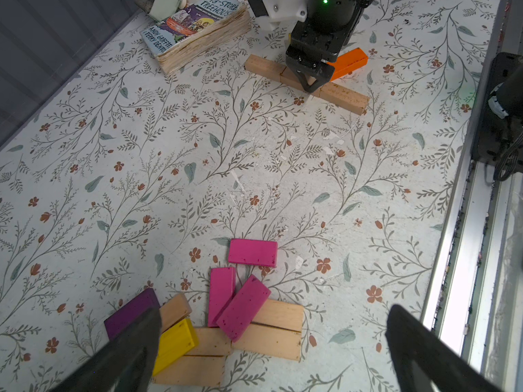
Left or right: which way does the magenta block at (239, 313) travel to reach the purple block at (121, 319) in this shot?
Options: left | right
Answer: left
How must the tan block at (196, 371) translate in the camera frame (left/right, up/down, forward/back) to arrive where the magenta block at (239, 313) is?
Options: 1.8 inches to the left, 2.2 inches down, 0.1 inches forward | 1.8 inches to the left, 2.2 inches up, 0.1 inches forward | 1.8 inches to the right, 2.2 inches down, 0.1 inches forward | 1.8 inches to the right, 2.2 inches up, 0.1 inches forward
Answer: 1.8 inches to the right, 2.2 inches up, 0.1 inches forward
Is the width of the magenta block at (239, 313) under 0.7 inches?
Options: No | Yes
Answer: No
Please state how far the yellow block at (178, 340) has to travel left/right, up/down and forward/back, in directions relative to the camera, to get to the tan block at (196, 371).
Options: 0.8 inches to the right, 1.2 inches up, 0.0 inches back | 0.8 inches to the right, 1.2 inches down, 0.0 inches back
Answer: 0.8 inches to the right, 1.2 inches down, 0.0 inches back
